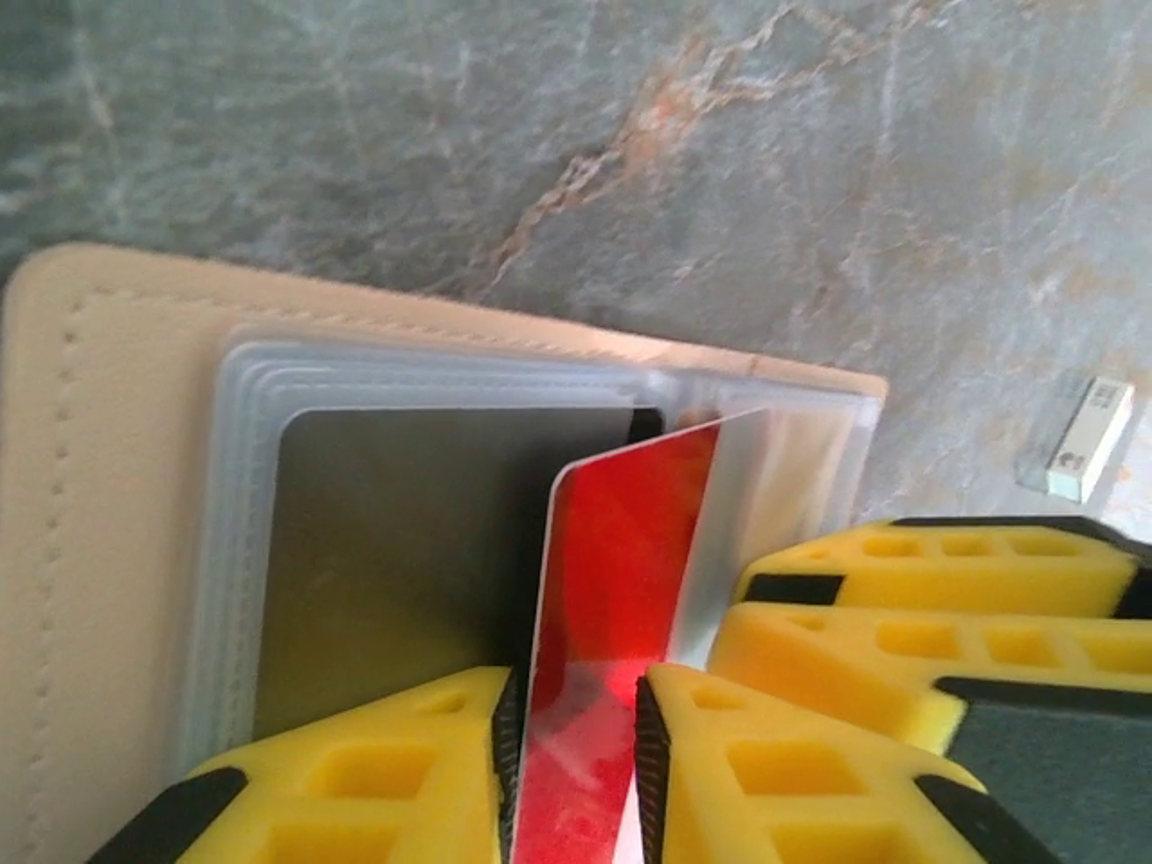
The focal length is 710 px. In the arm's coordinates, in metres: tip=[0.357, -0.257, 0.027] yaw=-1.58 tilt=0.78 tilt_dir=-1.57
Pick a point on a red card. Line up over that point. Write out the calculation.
Red card: at (621, 558)
Where the gripper would land: (564, 686)
Gap right in the picture ≈ 0.012 m
Gap up in the picture ≈ 0.014 m
Picture right, in the arm's axes = (cos(yaw), sin(yaw)) = (cos(-1.58), sin(-1.58)) = (-0.009, -1.000)
Picture up, in the arm's axes = (-sin(yaw), cos(yaw)) = (1.000, -0.009)
Move = gap right × picture right + gap up × picture up = 0.012 × (-0.009, -1.000) + 0.014 × (1.000, -0.009) = (0.014, -0.012) m
Goal = tip + move = (0.357, -0.257) + (0.014, -0.012) = (0.371, -0.269) m
Distance to move = √(0.014² + (-0.012)²) = 0.018 m
Lined up before moving (within 0.02 m)? 0.018 < 0.02, so yes
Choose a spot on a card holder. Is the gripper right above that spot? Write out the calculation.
Card holder: at (99, 540)
Where the gripper would land: (564, 686)
Gap right in the picture ≈ -0.042 m
Gap up in the picture ≈ 0.038 m
Picture right, in the arm's axes = (cos(yaw), sin(yaw)) = (cos(-1.58), sin(-1.58)) = (-0.009, -1.000)
Picture up, in the arm's axes = (-sin(yaw), cos(yaw)) = (1.000, -0.009)
Move = gap right × picture right + gap up × picture up = -0.042 × (-0.009, -1.000) + 0.038 × (1.000, -0.009) = (0.038, 0.042) m
Goal = tip + move = (0.357, -0.257) + (0.038, 0.042) = (0.395, -0.215) m
Distance to move = √(0.038² + 0.042²) = 0.057 m
Lined up (within 0.02 m)? 0.057 ≥ 0.02, so no
